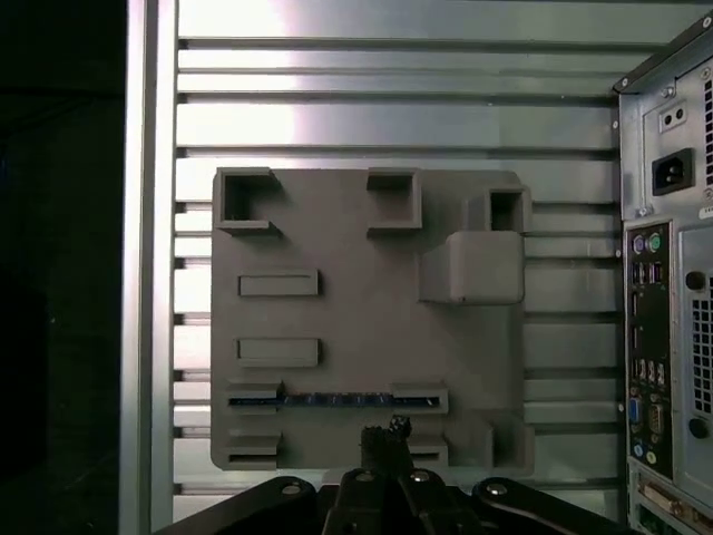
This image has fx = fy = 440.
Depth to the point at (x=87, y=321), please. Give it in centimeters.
Somewhere near 108.2 centimeters.
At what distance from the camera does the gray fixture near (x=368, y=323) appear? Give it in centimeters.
That's 30.5 centimeters.
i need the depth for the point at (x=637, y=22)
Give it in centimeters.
About 32.2 centimeters from the camera.
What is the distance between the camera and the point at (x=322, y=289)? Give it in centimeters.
30.5 centimeters or so.
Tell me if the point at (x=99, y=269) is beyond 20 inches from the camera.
yes
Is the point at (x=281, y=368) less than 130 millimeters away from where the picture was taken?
no
